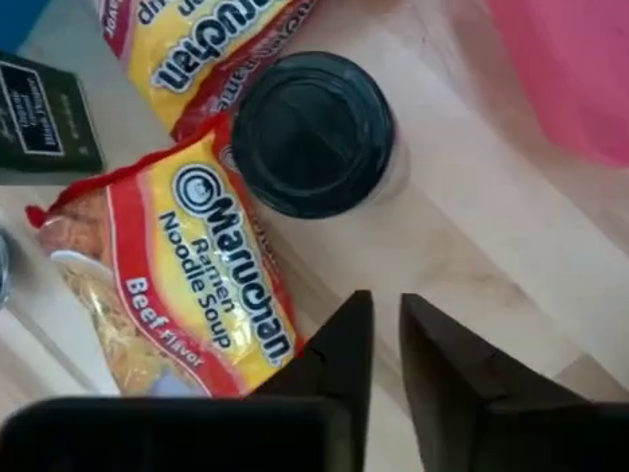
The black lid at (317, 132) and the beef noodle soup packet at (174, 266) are 0.12m apart.
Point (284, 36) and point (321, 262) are 0.11m apart.
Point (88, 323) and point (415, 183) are 0.20m apart.
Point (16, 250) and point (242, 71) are 0.18m apart.
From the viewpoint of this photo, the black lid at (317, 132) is 0.11m away.
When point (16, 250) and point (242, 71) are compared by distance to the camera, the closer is point (242, 71).
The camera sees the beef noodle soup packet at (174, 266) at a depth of 0.21m.
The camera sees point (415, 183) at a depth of 0.21m.
